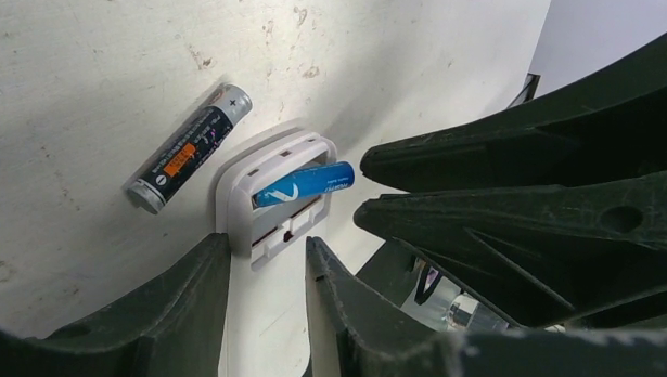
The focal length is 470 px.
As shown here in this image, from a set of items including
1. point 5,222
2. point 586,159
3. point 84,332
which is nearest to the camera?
point 84,332

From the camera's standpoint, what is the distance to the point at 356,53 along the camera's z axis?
7.87 inches

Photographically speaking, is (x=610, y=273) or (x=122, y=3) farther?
(x=610, y=273)

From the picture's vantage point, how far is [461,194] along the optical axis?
0.524ft

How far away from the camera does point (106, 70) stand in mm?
99

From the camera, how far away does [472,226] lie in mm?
163

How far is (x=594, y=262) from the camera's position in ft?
0.54

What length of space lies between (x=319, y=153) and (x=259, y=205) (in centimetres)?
3.4

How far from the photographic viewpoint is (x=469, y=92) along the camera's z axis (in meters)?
0.40

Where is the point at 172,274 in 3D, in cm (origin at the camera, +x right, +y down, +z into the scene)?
(-3.6, 1.9, 10.2)

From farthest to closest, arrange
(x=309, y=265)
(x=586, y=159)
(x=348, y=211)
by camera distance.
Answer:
(x=348, y=211) → (x=586, y=159) → (x=309, y=265)

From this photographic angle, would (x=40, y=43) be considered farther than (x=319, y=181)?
No

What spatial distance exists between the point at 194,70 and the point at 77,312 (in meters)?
0.07

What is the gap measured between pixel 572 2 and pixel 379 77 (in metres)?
0.52

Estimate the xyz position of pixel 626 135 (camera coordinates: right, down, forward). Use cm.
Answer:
(9.6, -1.7, 16.5)

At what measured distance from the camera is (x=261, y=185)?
149 mm

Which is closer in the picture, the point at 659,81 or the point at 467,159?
the point at 659,81

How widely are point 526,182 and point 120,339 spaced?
0.16 m

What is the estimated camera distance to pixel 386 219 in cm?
16.7

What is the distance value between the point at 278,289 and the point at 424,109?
17.2 cm

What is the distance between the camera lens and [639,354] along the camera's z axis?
3.4 centimetres

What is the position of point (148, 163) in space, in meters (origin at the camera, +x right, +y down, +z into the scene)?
(-0.049, -0.007, 0.119)

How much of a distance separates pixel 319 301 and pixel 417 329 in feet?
0.08
